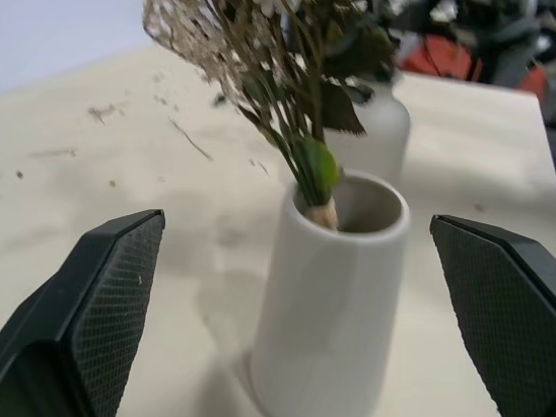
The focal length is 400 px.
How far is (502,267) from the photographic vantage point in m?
0.075

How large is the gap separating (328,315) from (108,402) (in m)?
0.132

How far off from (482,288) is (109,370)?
7.3cm

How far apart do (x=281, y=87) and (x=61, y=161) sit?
36.5 centimetres

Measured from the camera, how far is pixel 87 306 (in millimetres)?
62

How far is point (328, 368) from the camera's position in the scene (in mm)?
200

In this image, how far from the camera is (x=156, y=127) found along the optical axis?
19.97 inches

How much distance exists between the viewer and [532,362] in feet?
0.219

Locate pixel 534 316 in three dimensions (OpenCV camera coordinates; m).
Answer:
(0.042, 0.018, 0.067)

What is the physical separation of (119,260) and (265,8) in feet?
0.357

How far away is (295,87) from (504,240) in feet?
0.342

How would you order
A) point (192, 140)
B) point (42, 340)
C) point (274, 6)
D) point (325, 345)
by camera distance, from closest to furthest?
point (42, 340)
point (274, 6)
point (325, 345)
point (192, 140)

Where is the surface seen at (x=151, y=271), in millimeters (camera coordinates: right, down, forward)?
(-30, 15, 94)

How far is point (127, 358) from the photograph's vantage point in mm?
77

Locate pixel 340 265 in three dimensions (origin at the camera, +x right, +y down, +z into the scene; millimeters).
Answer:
(27, 25, 178)

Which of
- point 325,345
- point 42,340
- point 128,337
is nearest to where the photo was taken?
point 42,340

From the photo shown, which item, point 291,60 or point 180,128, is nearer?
point 291,60

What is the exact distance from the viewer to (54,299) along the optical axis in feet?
0.204

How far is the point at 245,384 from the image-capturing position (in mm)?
240

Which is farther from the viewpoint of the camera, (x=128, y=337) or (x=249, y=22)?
(x=249, y=22)

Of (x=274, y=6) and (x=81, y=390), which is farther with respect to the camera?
(x=274, y=6)

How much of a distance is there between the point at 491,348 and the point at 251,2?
131 mm

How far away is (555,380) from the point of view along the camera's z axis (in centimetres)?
6.2
